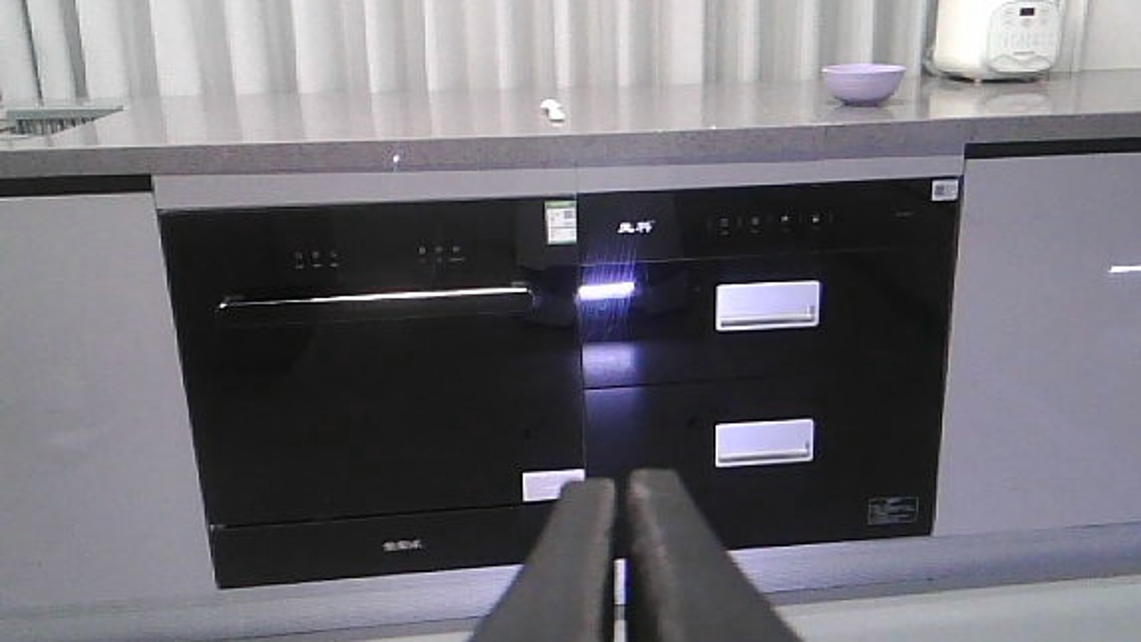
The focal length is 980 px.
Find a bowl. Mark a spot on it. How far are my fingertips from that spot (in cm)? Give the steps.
Where the fingertips would meet: at (616, 536), depth ≈ 12.0 cm
Bowl: at (859, 84), depth ≈ 156.3 cm
Forward = object depth - fingertip depth = 156.3 - 12.0 = 144.3 cm
Right of the fingertips ≈ 38.7 cm
Down from the fingertips ≈ -35.7 cm
Distance = √(forward² + right² + down²) = √(144.3² + 38.7² + (-35.7)²) = 153.6 cm
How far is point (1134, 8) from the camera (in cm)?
205.0
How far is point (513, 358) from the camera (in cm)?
148.6
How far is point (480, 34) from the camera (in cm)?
197.4
